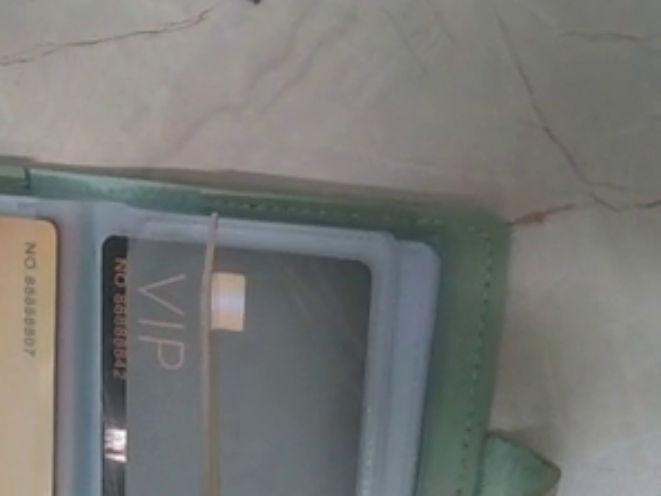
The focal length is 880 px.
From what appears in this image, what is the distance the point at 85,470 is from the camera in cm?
18.3

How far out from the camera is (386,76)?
0.164 metres

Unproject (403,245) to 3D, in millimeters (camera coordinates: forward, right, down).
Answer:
(166, 13, 0)

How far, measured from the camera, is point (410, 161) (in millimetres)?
164

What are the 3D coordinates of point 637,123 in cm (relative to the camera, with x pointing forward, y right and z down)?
(15.3, 4.9, -2.0)

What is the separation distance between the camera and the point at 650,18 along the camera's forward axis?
0.494 ft

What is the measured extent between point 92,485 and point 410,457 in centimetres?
7.0

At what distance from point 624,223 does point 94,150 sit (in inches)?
4.08

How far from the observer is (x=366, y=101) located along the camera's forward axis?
0.165 meters

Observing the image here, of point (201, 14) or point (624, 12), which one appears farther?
point (201, 14)

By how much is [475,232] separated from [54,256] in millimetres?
85

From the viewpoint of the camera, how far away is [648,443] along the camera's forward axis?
0.521ft

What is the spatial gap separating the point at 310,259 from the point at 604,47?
61 millimetres

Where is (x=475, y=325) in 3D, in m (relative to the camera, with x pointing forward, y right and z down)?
(0.164, 0.026, 0.014)

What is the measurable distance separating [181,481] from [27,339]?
0.045 m

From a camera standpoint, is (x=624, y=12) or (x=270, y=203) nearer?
(x=624, y=12)

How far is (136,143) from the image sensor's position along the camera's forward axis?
179mm

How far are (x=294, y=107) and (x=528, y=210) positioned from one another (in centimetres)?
4.7

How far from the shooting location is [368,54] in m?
0.164

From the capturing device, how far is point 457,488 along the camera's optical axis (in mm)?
168

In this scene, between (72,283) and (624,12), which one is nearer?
(624,12)
